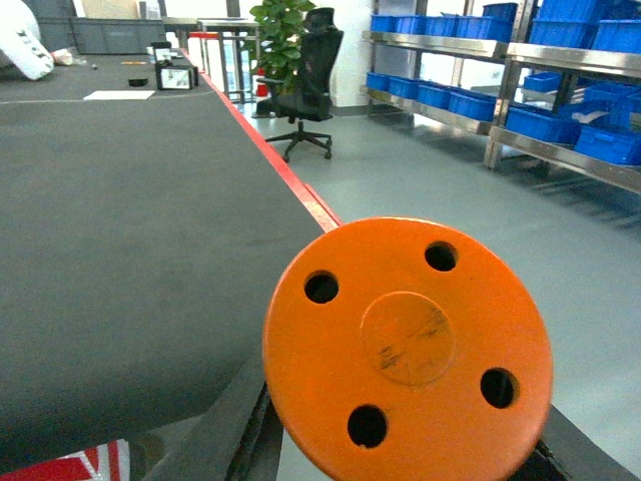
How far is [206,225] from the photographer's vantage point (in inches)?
24.44

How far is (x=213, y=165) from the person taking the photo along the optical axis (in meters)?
0.859

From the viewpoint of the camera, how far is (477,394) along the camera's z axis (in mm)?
63

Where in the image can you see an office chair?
(309, 71)

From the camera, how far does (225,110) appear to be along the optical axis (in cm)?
128.2

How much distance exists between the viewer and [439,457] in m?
0.061

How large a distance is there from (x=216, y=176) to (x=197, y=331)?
1.502 ft

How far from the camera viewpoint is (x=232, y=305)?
45.9 cm

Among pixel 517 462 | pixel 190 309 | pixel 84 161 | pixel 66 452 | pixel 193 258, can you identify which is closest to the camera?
pixel 517 462

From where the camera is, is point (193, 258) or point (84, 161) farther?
point (84, 161)

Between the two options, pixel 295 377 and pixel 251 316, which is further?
pixel 251 316

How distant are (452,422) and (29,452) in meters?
0.420

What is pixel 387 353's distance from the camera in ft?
0.210

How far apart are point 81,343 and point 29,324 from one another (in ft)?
0.232

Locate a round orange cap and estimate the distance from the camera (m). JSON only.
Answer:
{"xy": [405, 345], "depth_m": 0.064}

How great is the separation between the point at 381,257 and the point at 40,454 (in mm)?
421

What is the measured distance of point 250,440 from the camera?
0.220 feet

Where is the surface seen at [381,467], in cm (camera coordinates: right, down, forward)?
(0.8, 3.3, 6.1)

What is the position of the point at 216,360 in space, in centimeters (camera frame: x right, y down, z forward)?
(-11.0, 11.0, 40.2)
